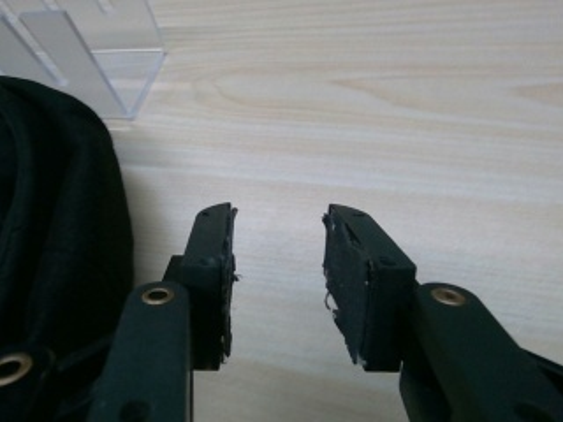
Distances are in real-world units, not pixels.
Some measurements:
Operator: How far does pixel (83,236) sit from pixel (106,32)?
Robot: 19.1 centimeters
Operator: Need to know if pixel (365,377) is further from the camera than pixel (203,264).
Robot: yes
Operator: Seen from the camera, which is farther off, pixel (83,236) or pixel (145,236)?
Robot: pixel (145,236)
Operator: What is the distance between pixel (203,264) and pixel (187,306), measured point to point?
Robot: 1.0 centimeters
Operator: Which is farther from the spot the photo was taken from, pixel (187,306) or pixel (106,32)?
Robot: pixel (106,32)
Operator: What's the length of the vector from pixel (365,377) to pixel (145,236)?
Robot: 11.1 centimeters
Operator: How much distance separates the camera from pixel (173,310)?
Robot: 6.4 centimeters
